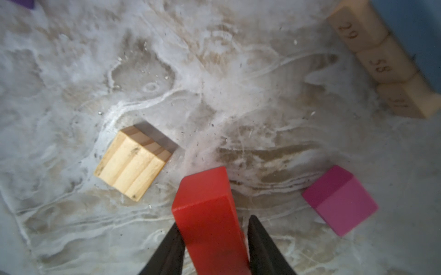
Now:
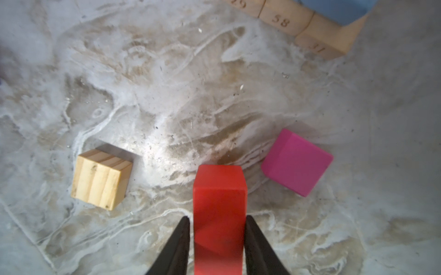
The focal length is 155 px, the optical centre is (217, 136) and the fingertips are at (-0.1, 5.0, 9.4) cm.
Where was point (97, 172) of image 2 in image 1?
[137, 156]
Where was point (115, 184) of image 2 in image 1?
[153, 175]
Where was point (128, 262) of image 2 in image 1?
[126, 257]
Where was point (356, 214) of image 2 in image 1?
[365, 258]
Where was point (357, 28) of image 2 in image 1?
out of view
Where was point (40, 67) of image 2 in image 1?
[97, 9]
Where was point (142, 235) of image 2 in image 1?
[153, 232]
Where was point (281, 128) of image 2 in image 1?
[333, 164]
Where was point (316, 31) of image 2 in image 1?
[411, 89]
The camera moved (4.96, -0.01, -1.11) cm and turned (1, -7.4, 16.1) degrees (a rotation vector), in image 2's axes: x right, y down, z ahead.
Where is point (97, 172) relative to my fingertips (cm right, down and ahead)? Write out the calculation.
Same point in image 1: (137, 156)
Lens distortion: small
With the camera's turn undone = (137, 156) rotated by (-1, 7.4, -16.1) degrees = (169, 175)
Disparity in x = 169 - 97 = 72 px
Pixels from centre = 169 - 217 = -48 px
Depth = (focal length · move right - pixels from centre · move ahead) / disparity = (155 · 4.96 - (-48) · (-1.11)) / 72 = (768.8 - 53.28) / 72 = 715.52 / 72 = 9.9 cm
Right of the camera = (x - centre x) · depth / focal length = (97 - 217) · 9.9 / 155 = -7.7 cm
Down from the camera = (y - centre y) · depth / focal length = (172 - 136) · 9.9 / 155 = 2.3 cm
Offset = (right, down, depth) - fingertips = (-7.7, 2.3, 9.9) - (-0.1, 5.0, 9.4) = (-7.6, -2.7, 0.5) cm
Between the fingers? no
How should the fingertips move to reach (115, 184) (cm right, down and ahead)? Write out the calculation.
Same point in image 1: (153, 175)
Lens distortion: small
With the camera's turn undone = (153, 175) rotated by (-1, 7.4, -16.1) degrees = (188, 189)
Disparity in x = 188 - 115 = 73 px
Pixels from centre = 188 - 217 = -29 px
Depth = (focal length · move right - pixels from centre · move ahead) / disparity = (155 · 4.96 - (-29) · (-1.11)) / 73 = (768.8 - 32.19) / 73 = 736.61 / 73 = 10.1 cm
Right of the camera = (x - centre x) · depth / focal length = (115 - 217) · 10.1 / 155 = -6.6 cm
Down from the camera = (y - centre y) · depth / focal length = (184 - 136) · 10.1 / 155 = 3.1 cm
Offset = (right, down, depth) - fingertips = (-6.6, 3.1, 10.1) - (-0.1, 5.0, 9.4) = (-6.5, -1.9, 0.7) cm
Between the fingers? no
